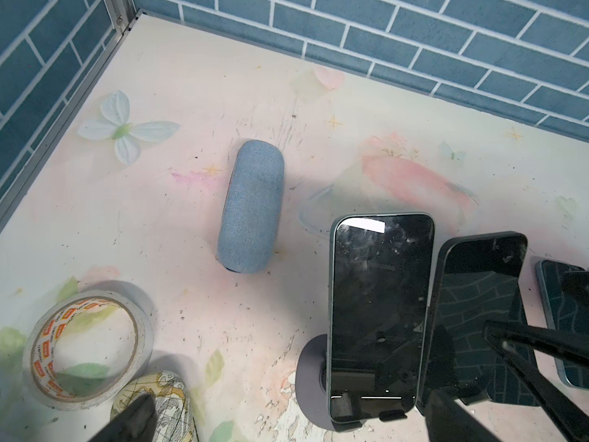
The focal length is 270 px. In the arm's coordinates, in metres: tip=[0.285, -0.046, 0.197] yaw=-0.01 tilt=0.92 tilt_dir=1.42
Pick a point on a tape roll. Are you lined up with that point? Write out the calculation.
Tape roll: at (53, 392)
Where the gripper would land if it went straight down: (250, 392)
Offset right in the image ≈ -0.161 m
Offset up in the image ≈ 0.003 m
Image right, in the arm's axes = (cos(yaw), sin(yaw)) = (cos(-0.01), sin(-0.01)) = (1.000, -0.010)
Image up, in the arm's axes = (-sin(yaw), cos(yaw)) = (0.010, 1.000)
Move = offset right · image right + offset up · image up = -0.161 · (1.000, -0.010) + 0.003 · (0.010, 1.000) = (-0.161, 0.005) m
Target = tip + move = (0.285, -0.046) + (-0.161, 0.005) = (0.124, -0.041) m
Distance to move = √((-0.161)² + 0.005²) = 0.161 m
Lined up (within 0.02 m)? 0.161 ≥ 0.02, so no
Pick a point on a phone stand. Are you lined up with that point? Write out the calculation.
Phone stand: at (312, 364)
Where the gripper would land if it went straight down: (250, 392)
Offset right in the image ≈ 0.061 m
Offset up in the image ≈ 0.023 m
Image right, in the arm's axes = (cos(yaw), sin(yaw)) = (cos(-0.01), sin(-0.01)) = (1.000, -0.010)
Image up, in the arm's axes = (-sin(yaw), cos(yaw)) = (0.010, 1.000)
Move = offset right · image right + offset up · image up = 0.061 · (1.000, -0.010) + 0.023 · (0.010, 1.000) = (0.061, 0.022) m
Target = tip + move = (0.285, -0.046) + (0.061, 0.022) = (0.346, -0.024) m
Distance to move = √(0.061² + 0.022²) = 0.065 m
Lined up (within 0.02 m)? 0.065 ≥ 0.02, so no
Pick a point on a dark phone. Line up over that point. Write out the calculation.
Dark phone: at (382, 247)
Where the gripper would land if it went straight down: (250, 392)
Offset right in the image ≈ 0.072 m
Offset up in the image ≈ 0.080 m
Image right, in the arm's axes = (cos(yaw), sin(yaw)) = (cos(-0.01), sin(-0.01)) = (1.000, -0.010)
Image up, in the arm's axes = (-sin(yaw), cos(yaw)) = (0.010, 1.000)
Move = offset right · image right + offset up · image up = 0.072 · (1.000, -0.010) + 0.080 · (0.010, 1.000) = (0.073, 0.079) m
Target = tip + move = (0.285, -0.046) + (0.073, 0.079) = (0.358, 0.033) m
Distance to move = √(0.073² + 0.079²) = 0.108 m
Lined up to begin with (within 0.02 m)? 0.108 ≥ 0.02, so no
